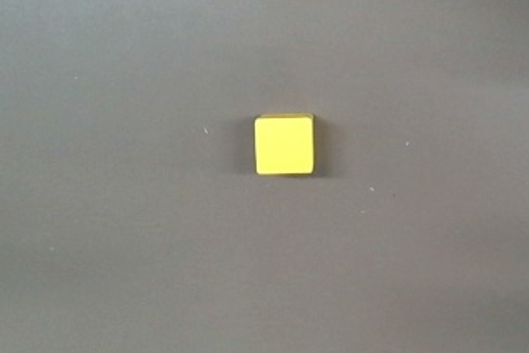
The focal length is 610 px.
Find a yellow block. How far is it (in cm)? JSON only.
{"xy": [282, 136], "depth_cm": 53.4}
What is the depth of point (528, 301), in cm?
61.4
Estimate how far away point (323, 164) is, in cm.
58.8
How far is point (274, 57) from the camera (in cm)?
57.0
